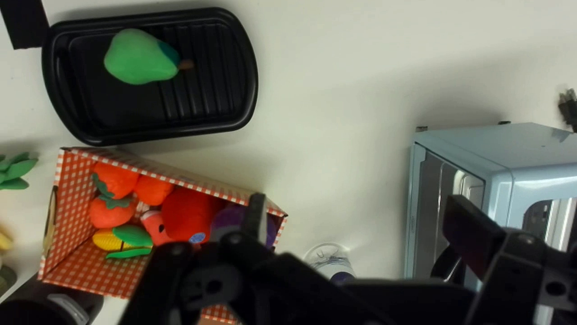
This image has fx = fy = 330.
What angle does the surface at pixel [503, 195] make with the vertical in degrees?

82°.

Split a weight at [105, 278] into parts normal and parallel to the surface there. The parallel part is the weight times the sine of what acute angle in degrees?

79°.

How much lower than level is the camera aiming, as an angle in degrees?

71°.

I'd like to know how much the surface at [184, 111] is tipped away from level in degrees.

1°.

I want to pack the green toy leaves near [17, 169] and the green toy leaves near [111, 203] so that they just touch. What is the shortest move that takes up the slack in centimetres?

9.0 centimeters.

